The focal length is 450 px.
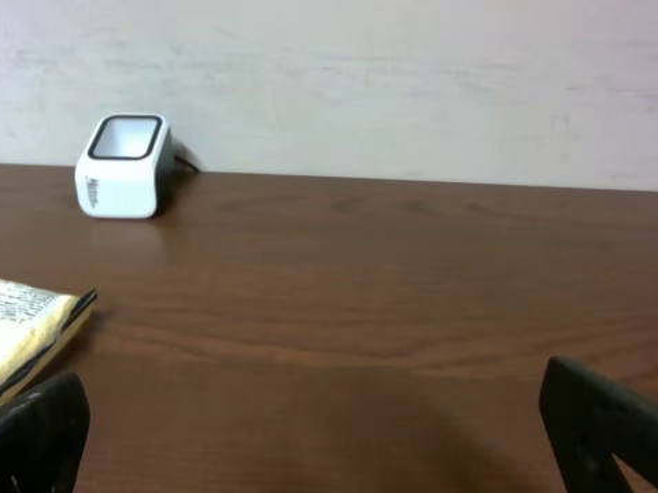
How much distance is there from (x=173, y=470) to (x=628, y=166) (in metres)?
0.61

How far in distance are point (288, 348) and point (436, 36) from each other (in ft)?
1.28

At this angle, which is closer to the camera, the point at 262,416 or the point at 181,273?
the point at 262,416

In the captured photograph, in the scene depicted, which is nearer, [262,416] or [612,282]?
[262,416]

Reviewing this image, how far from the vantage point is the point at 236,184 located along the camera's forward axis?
564mm

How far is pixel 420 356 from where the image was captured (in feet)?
1.07

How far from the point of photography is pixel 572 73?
52.2cm

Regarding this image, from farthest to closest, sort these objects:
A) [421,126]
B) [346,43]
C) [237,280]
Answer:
[421,126] → [346,43] → [237,280]

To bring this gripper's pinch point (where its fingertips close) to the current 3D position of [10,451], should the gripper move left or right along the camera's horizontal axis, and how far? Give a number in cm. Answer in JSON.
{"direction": "left", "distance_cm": 4.5}

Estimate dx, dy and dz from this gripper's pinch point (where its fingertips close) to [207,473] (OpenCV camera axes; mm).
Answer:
(-62, 92, 148)

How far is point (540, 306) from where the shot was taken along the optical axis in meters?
0.38

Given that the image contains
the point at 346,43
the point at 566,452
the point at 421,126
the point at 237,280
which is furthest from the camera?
the point at 421,126

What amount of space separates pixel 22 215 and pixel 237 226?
0.24 m

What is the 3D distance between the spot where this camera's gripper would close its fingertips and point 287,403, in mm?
204

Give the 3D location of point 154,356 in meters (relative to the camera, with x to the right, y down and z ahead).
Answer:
(-0.126, 0.079, 0.313)

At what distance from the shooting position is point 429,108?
545mm

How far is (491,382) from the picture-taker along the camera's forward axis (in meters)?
0.31

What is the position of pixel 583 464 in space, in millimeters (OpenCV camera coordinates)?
(47, 41, 85)

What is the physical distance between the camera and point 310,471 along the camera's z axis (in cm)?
24.7

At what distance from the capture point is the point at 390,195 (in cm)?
55.8

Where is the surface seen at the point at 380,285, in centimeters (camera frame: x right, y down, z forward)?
(4.5, 3.5, 39.8)

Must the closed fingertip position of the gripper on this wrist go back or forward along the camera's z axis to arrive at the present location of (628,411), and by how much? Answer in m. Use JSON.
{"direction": "back", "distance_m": 0.023}

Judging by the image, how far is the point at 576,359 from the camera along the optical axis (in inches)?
13.09

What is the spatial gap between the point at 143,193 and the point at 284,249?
16.6cm

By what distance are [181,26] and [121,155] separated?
6.66 inches

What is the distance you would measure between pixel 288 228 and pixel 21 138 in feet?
1.34

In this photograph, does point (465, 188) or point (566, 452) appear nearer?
point (566, 452)
